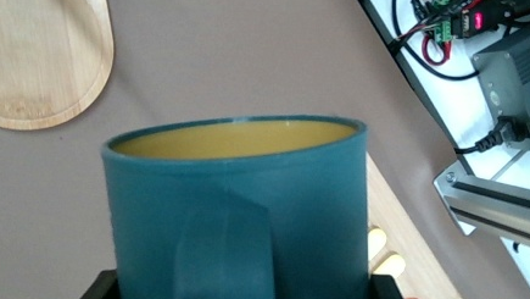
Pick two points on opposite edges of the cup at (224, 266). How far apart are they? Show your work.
Actual size ≈ 6.7 cm
Edge pixels: (118, 268), (367, 264)
Size in pixels = sqrt((367 - 118)^2 + (268 - 264)^2) = 249 px
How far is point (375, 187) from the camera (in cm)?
47.8
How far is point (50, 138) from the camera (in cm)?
39.8
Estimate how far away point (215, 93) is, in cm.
44.0
